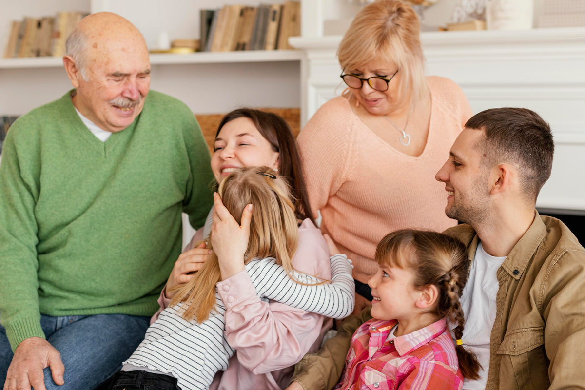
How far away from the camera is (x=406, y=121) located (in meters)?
1.87

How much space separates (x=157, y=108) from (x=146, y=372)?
1010 mm

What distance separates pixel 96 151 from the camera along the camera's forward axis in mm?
1903

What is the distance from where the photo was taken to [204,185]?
6.77 ft

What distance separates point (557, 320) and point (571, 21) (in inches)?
66.1

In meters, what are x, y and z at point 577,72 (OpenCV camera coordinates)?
(1.23, -0.53, 2.32)

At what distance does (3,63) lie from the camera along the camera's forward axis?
3.50 meters

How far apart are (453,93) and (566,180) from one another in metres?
0.89

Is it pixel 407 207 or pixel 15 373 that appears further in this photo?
pixel 407 207

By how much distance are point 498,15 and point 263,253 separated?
1.69 metres

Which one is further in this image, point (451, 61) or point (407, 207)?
point (451, 61)

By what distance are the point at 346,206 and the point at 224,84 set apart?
1.86 metres

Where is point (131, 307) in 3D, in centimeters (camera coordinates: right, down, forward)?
(-57, 40, 189)

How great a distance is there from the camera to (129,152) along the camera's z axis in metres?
1.91

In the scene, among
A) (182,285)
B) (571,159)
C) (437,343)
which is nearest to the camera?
(437,343)

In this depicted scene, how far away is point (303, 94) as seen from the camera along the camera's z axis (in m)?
2.81

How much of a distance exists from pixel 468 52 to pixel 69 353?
206 centimetres

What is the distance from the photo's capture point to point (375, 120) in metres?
1.86

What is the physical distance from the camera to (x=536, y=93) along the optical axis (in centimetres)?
240

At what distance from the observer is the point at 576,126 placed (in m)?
2.37

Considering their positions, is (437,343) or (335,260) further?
(335,260)

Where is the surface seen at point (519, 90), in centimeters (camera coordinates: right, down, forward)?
(103, -47, 243)

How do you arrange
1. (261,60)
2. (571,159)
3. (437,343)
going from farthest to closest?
1. (261,60)
2. (571,159)
3. (437,343)
